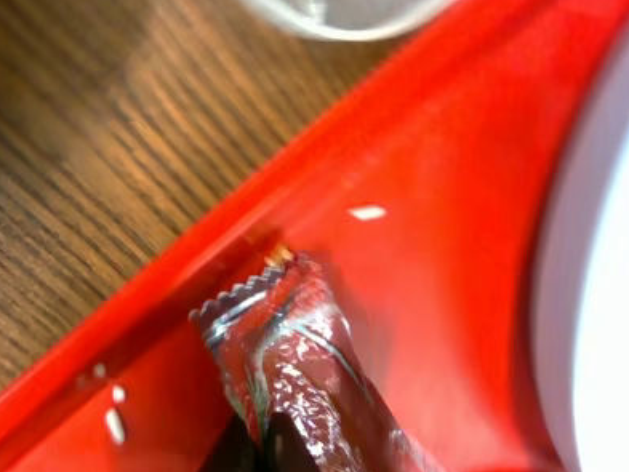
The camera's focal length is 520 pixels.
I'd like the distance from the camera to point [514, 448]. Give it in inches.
5.3 in.
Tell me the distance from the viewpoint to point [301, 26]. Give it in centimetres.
8.4 cm.
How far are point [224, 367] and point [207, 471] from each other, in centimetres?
2.6 cm.
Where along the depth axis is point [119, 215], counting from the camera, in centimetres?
8.4 cm.
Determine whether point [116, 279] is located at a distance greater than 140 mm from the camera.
No.
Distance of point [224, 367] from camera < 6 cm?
No.
